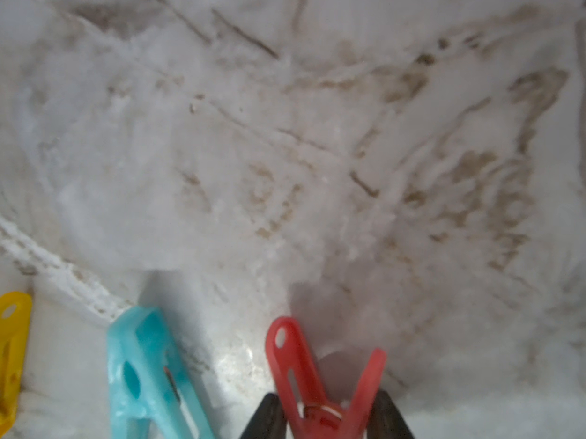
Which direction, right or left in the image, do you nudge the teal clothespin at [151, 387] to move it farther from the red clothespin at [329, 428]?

left

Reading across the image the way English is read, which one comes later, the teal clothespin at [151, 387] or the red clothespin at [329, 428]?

the red clothespin

